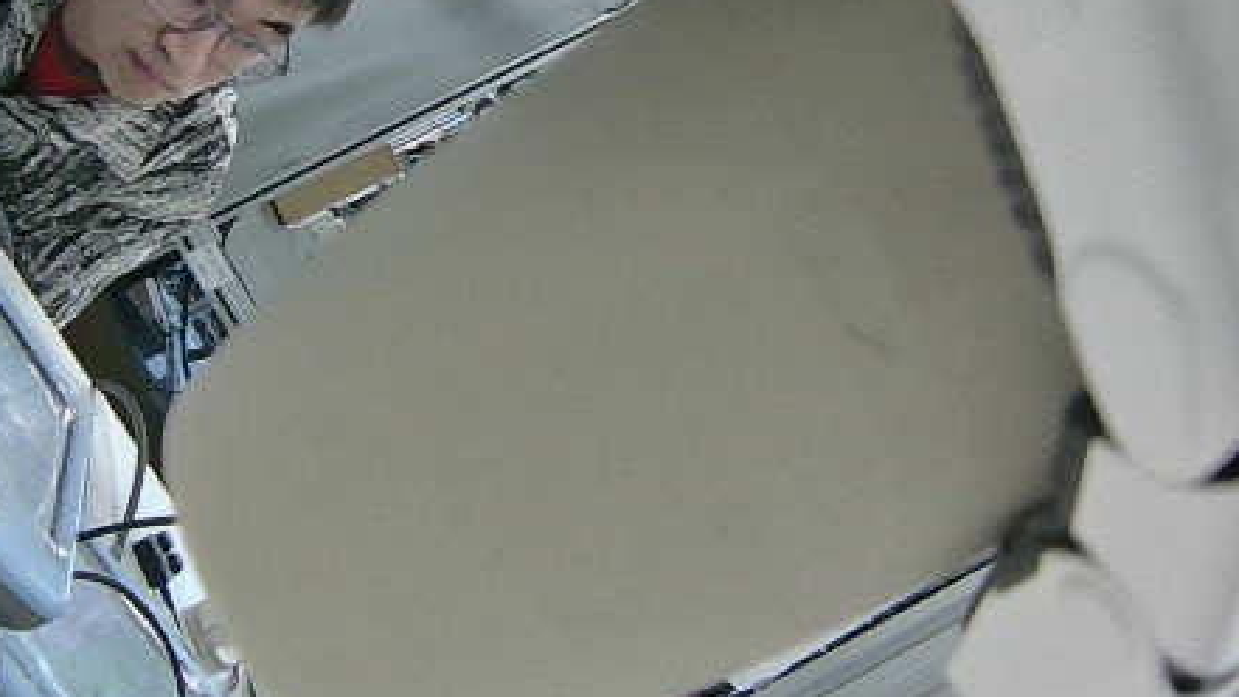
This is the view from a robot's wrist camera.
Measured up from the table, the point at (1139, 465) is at 11.6 inches.
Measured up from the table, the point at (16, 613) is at 0.0 inches.
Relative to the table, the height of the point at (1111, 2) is 11.8 inches.
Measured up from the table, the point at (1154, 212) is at 11.8 inches.
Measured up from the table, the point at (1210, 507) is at 11.7 inches.
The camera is 10.4 inches above the table.
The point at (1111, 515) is 11.6 inches above the table.
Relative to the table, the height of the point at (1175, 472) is 11.7 inches.
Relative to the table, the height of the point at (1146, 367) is 11.7 inches.
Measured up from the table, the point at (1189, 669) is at 11.6 inches.
